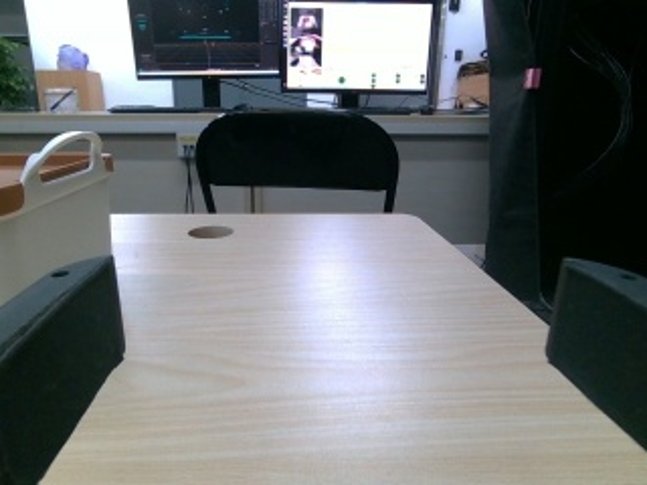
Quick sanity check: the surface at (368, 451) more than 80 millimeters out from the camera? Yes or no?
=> Yes.
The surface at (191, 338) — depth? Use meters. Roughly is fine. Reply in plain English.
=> From the viewpoint of this photo, the surface at (191, 338) is 0.26 meters away.
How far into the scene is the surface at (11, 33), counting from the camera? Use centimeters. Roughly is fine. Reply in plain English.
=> The camera sees the surface at (11, 33) at a depth of 390 centimeters.
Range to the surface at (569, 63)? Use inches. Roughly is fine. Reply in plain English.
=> The z-distance from the camera to the surface at (569, 63) is 47 inches.
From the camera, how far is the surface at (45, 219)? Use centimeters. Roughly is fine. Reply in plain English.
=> The distance between the lens and the surface at (45, 219) is 23 centimeters.
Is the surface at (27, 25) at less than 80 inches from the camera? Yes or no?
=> No.
